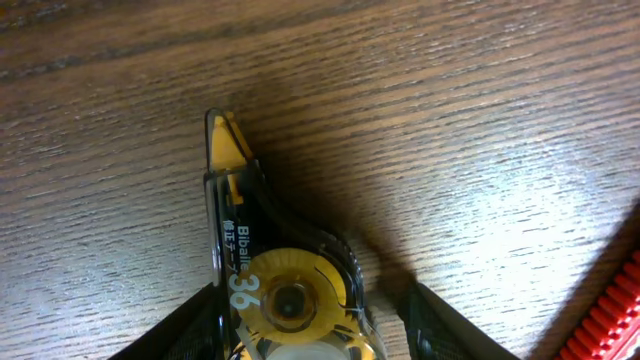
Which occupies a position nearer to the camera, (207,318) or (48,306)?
(207,318)

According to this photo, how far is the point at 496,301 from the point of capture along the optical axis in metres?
0.097

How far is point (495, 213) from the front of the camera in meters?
0.088

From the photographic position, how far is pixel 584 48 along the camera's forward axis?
75 millimetres

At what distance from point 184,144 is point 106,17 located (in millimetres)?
33

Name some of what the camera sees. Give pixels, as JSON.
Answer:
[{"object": "clear-and-yellow tape dispenser", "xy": [270, 261]}]

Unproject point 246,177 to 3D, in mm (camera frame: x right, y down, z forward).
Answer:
(-16, 0, 76)

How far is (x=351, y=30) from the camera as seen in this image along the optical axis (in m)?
0.075

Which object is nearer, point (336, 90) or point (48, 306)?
point (336, 90)

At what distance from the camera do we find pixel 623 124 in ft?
0.264

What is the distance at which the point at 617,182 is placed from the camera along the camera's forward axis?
8.5 centimetres

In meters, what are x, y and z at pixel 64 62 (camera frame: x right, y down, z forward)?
(-0.061, -0.028, 0.078)

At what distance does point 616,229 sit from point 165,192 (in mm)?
124

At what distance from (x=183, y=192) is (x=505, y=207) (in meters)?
0.087

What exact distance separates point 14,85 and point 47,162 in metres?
0.020

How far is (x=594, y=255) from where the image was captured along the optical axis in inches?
3.61

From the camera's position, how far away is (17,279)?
0.318ft
